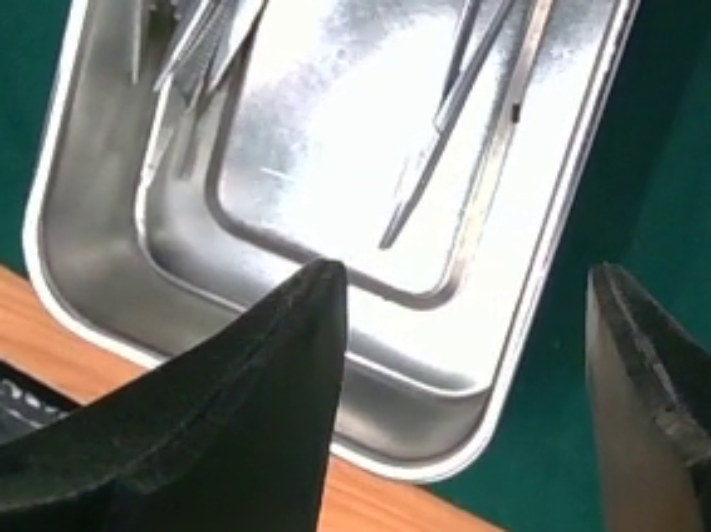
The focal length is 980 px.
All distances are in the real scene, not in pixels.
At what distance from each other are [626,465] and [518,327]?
153 mm

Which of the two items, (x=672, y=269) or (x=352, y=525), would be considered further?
(x=352, y=525)

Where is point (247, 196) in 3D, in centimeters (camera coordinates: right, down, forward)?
(-3.5, -2.4, 33.3)

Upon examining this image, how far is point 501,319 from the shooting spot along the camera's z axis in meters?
0.30

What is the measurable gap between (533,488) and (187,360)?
0.738ft

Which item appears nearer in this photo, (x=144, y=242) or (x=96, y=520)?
(x=96, y=520)

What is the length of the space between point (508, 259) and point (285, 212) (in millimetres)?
77

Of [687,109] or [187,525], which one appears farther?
[687,109]

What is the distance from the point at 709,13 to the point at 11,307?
0.27 m

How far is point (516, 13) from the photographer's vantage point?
0.927ft

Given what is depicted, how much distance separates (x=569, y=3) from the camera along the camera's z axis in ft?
0.90

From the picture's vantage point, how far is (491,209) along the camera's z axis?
0.30 m

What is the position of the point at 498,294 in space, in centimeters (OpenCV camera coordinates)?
(4.5, 0.9, 30.3)

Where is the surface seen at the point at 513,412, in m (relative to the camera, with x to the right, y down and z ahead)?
(0.050, 0.046, 0.310)

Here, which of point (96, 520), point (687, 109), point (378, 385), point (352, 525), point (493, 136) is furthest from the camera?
point (352, 525)

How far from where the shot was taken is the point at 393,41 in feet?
0.98

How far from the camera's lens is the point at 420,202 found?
0.31m

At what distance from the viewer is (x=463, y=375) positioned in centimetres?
31.3

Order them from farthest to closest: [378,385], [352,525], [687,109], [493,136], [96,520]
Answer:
[352,525] > [378,385] > [493,136] > [687,109] > [96,520]

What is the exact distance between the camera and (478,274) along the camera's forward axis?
30.5cm

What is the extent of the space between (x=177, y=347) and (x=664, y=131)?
162 millimetres

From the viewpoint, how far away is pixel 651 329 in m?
0.11

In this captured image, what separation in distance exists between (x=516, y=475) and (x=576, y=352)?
46 millimetres
